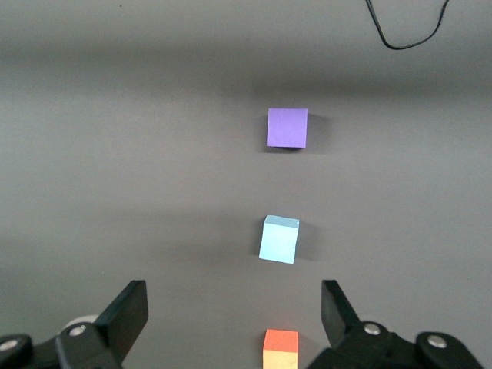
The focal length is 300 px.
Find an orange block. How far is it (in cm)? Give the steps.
Position in the image: (280, 348)
Edge pixels: (263, 348), (298, 349)
Span in the image = √((298 - 263)² + (349 - 348)²) = 35 px
Physical span ≈ 6.1 cm
Distance = focal length · physical span / span in the image = 300 · 6.1 / 35 = 52.3 cm
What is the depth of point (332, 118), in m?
0.512
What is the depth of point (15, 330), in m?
0.686
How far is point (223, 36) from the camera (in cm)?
52.6
